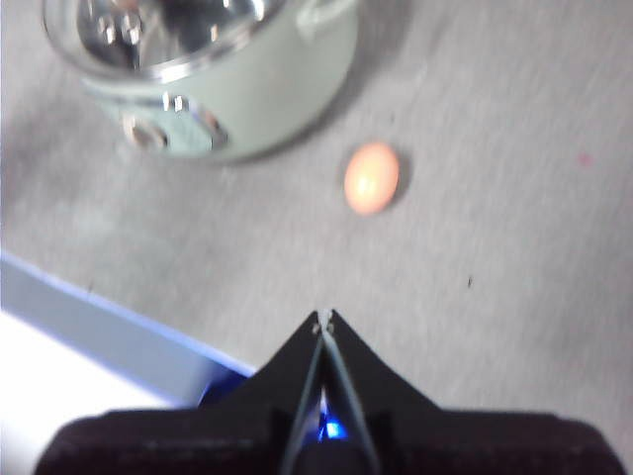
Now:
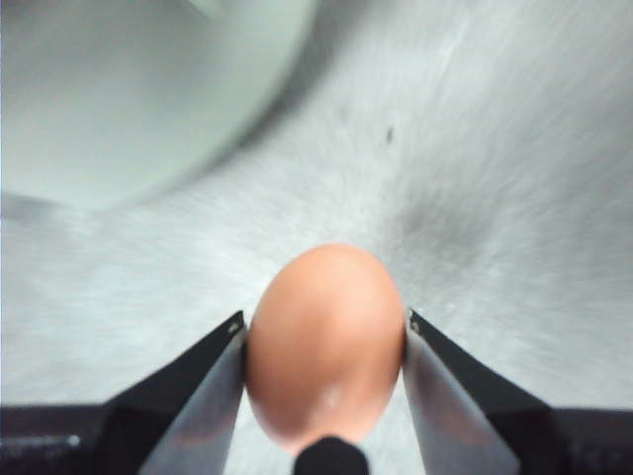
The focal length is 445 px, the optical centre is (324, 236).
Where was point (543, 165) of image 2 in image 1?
[473, 118]
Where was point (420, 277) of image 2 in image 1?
[413, 181]
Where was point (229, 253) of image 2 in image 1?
[307, 182]
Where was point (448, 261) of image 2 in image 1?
[427, 171]
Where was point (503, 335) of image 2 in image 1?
[461, 205]
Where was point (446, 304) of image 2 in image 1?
[428, 192]
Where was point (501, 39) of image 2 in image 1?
[445, 64]
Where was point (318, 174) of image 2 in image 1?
[355, 137]
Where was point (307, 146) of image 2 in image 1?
[348, 125]
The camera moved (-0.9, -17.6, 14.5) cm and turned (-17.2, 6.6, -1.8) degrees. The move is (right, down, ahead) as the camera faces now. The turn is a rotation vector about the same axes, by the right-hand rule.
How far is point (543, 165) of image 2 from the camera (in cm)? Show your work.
Same point in image 1: (473, 118)
Lens distortion: small
Corrected for the turn = (473, 118) rotated by (17.2, -6.6, 1.8) degrees = (440, -31)
Parallax in y = -31 - 165 = -196 px
Pixels from centre = -31 - 236 = -267 px
Depth = (focal length * move down - pixels from centre * move ahead) / parallax = (445 * (-17.6) - (-267) * 14.5) / (-196) = (-7832 - (-3871.5)) / (-196) = -3960.5 / (-196) = 20.2 cm
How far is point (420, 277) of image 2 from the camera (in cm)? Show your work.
Same point in image 1: (413, 181)
Lens distortion: small
Corrected for the turn = (413, 181) rotated by (17.2, -6.6, 1.8) degrees = (370, 40)
Parallax in y = 40 - 277 = -237 px
Pixels from centre = 40 - 236 = -196 px
Depth = (focal length * move down - pixels from centre * move ahead) / parallax = (445 * (-17.6) - (-196) * 14.5) / (-237) = (-7832 - (-2842)) / (-237) = -4990 / (-237) = 21.1 cm
